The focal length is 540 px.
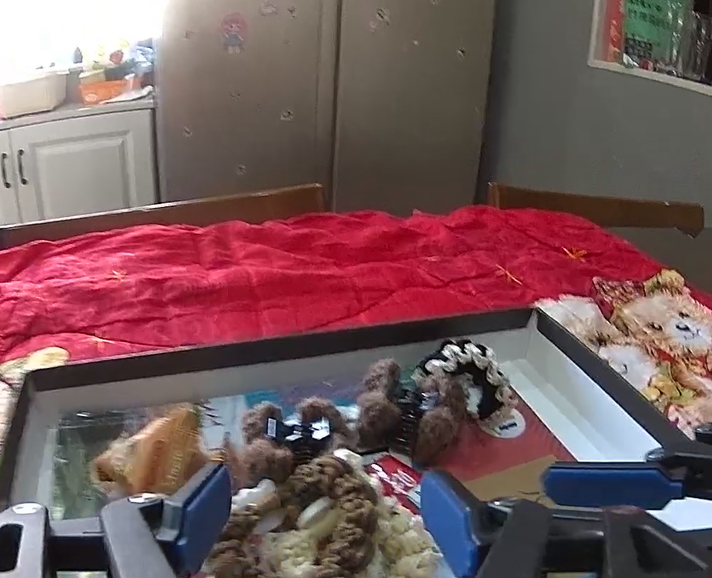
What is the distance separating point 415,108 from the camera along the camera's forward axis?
56.33 inches

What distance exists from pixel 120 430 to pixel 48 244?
311 mm

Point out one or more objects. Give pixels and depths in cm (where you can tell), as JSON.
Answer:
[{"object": "shallow black-rimmed box", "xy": [588, 356], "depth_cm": 30.4}, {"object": "brown crocheted scrunchie", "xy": [294, 535], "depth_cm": 19.1}, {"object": "cream lace scrunchie", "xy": [409, 571]}]

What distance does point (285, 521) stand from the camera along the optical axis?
198mm

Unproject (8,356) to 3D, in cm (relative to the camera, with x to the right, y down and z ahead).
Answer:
(-24.3, 4.2, 31.6)

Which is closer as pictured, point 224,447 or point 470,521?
point 470,521

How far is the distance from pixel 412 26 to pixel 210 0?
1.765 feet

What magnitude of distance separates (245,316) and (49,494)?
204mm

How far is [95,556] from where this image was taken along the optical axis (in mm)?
84

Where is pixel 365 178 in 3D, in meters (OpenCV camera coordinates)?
(0.027, -0.306, 1.457)

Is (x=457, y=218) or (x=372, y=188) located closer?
(x=457, y=218)

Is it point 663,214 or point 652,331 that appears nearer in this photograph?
point 652,331

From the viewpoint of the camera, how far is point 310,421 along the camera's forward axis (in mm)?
238

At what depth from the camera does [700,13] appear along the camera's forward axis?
0.950 m

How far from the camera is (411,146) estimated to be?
147.0 cm

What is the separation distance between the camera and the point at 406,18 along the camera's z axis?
130.9 centimetres

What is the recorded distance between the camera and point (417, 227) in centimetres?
58.4

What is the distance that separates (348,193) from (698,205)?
90.1 centimetres
